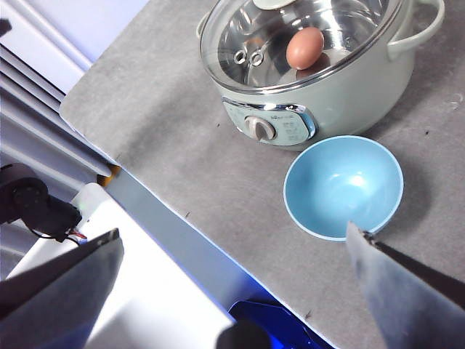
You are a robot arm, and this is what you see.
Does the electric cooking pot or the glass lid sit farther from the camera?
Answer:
The glass lid
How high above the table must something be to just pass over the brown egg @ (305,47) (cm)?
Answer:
8.8 cm
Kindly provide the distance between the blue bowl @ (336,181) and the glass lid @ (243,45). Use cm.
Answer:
22.2 cm
